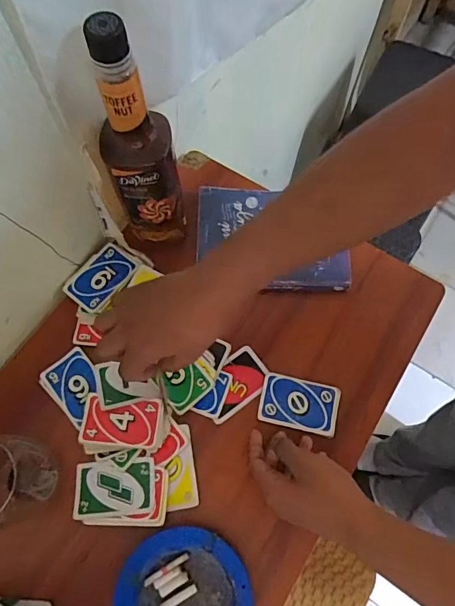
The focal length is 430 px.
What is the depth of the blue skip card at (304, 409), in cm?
48.8
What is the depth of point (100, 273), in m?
0.530
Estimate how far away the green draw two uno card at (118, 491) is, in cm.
45.8
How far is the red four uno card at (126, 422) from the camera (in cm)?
47.7
